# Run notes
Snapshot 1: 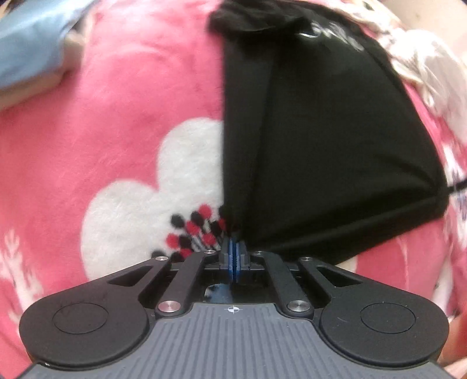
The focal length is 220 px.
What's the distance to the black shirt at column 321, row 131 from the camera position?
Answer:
0.190 m
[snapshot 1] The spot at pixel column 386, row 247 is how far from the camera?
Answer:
0.179 m
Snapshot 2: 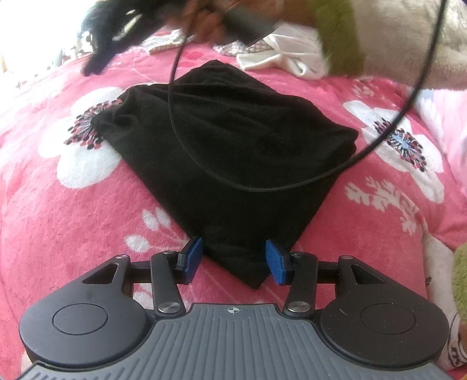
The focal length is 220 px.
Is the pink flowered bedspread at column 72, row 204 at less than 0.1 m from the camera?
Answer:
no
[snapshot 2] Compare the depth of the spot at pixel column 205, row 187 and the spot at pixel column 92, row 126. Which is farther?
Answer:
the spot at pixel column 92, row 126
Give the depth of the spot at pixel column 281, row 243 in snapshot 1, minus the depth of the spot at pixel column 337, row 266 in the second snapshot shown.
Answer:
0.061 m
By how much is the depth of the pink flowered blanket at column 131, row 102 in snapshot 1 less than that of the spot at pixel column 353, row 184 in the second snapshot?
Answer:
0.066 m
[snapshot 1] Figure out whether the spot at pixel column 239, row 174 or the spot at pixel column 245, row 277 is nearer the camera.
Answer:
the spot at pixel column 245, row 277
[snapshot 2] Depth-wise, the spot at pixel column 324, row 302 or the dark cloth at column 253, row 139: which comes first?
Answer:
the spot at pixel column 324, row 302
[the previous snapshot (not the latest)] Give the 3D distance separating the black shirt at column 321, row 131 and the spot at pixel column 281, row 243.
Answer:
0.112 m
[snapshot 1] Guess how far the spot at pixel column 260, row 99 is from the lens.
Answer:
0.184 m
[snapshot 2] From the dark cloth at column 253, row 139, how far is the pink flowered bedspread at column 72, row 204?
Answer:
0.194 m
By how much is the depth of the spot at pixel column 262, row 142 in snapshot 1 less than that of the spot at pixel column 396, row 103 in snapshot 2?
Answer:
0.230 m
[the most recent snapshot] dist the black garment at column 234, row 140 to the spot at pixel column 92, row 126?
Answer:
0.206 m
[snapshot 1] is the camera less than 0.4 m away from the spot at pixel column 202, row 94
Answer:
yes
